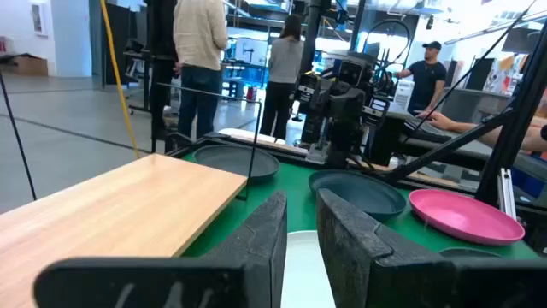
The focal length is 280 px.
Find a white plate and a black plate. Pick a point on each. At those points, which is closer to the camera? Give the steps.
White plate: at (306, 286), depth ~ 34.3 cm
Black plate: at (365, 192), depth ~ 61.3 cm
Compare the depths: 34.3 < 61.3
Answer: white plate
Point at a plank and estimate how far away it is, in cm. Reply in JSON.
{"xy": [135, 213], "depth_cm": 36.4}
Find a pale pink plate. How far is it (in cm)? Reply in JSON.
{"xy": [464, 217], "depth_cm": 58.0}
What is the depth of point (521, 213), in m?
0.66
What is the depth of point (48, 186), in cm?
201.8
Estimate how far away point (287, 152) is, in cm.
79.8
